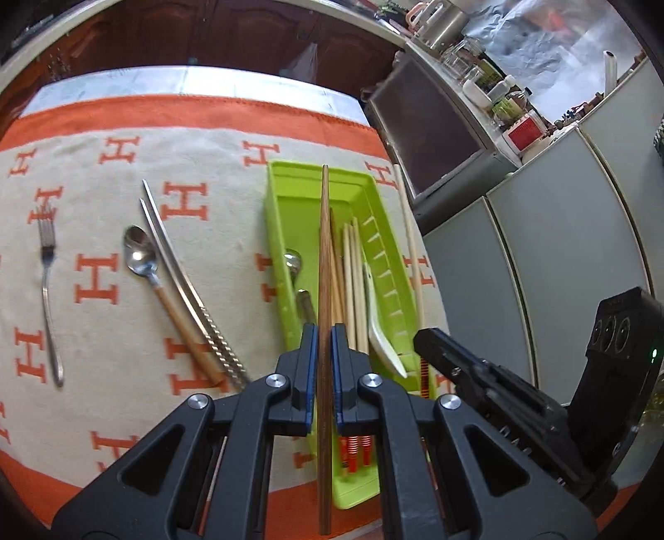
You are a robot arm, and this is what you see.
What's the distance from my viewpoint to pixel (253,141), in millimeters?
roughly 280 millimeters
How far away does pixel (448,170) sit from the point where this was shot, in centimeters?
roughly 63.8 centimeters
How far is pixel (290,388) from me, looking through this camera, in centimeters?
roughly 7.9 centimeters
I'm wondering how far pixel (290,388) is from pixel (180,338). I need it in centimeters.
roughly 13.9 centimeters
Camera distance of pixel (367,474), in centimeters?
roughly 16.8 centimeters
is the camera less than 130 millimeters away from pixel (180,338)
no
